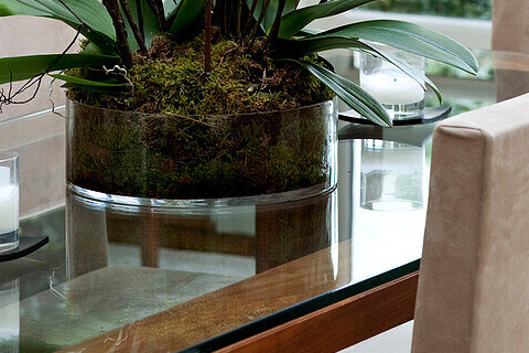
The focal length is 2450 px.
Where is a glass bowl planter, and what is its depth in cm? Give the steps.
Location: (200, 156)
Edges: (66, 156), (335, 152)
Apparent size = sqrt((335 - 66)^2 + (156 - 152)^2) = 269 px
Real size ≈ 27.0 cm
Distance from the camera = focal length * real size / apparent size = 2450 * 27.0 / 269 = 245.9 cm
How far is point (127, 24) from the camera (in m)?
2.566
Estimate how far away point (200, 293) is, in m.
2.221
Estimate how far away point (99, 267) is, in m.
2.285
